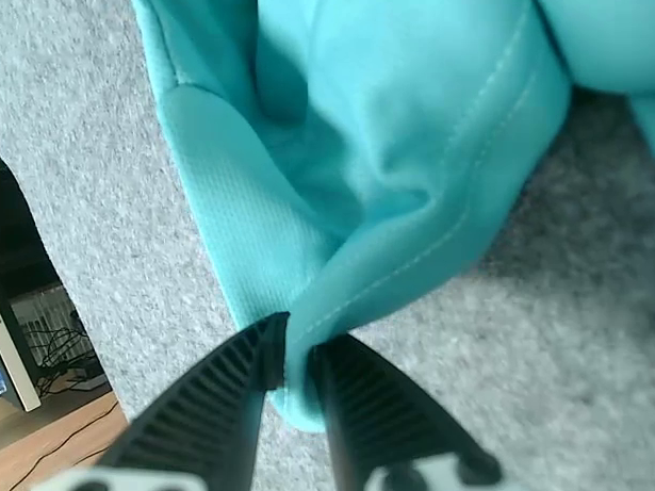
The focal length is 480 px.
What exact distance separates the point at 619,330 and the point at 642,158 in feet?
0.121

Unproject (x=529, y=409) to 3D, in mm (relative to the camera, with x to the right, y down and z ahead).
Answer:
(53, 43, 126)

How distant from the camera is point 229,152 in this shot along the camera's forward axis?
0.123 m

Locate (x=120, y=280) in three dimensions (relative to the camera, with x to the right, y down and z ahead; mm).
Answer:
(-130, 22, 302)

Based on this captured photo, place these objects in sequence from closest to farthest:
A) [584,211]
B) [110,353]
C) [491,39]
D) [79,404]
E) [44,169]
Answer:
1. [491,39]
2. [584,211]
3. [44,169]
4. [110,353]
5. [79,404]

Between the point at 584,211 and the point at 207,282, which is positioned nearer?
the point at 584,211

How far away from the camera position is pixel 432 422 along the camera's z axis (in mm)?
88

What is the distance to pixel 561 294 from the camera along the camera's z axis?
10.9 centimetres

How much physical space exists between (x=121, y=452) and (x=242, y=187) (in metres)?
0.067

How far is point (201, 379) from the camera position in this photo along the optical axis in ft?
0.331

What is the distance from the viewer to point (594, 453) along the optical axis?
117mm

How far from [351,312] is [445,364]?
0.048 m

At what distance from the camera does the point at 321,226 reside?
0.126 metres

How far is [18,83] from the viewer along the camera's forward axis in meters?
0.310

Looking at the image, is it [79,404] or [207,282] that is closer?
[207,282]

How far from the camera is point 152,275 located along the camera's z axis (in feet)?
0.869

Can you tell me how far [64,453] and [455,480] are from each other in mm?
1406

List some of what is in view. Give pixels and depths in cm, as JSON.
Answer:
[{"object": "wooden floor", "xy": [49, 456], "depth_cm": 117.9}]
